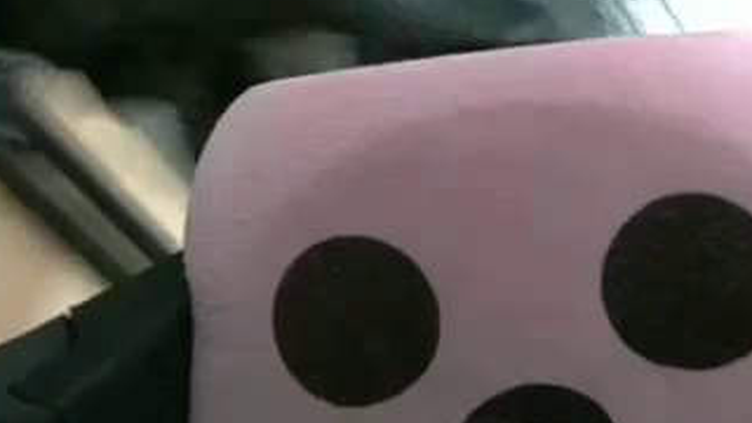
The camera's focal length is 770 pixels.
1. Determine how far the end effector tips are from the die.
Around 0.034 metres, I'd say.
